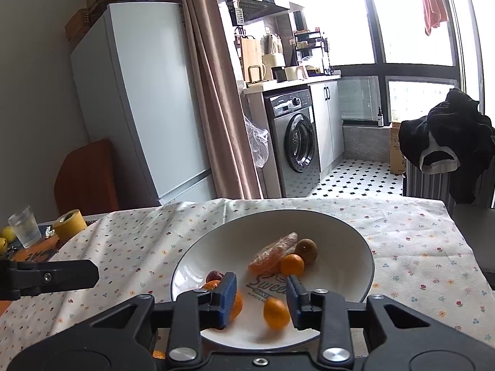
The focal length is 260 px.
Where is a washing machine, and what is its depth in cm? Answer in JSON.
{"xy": [290, 111], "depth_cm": 165.7}
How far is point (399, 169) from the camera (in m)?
2.061
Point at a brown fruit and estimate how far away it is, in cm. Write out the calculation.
Pixel: (306, 247)
Edges: (298, 241), (316, 259)
Span in the image = √((316 − 298)² + (259 − 241)²) = 25 px
Actual span ≈ 2.7 cm
Distance from the camera = focal length × actual span / span in the image = 260 × 2.7 / 25 = 28.1 cm
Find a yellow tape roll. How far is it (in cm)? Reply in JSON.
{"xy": [70, 223], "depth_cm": 46.3}
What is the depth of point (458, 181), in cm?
81.0
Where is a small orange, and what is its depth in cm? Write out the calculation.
Pixel: (292, 264)
Edges: (280, 265), (304, 265)
Span in the image = 304 − 280 = 24 px
Actual span ≈ 2.6 cm
Distance from the camera = focal length × actual span / span in the image = 260 × 2.6 / 24 = 28.2 cm
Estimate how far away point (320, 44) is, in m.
2.140
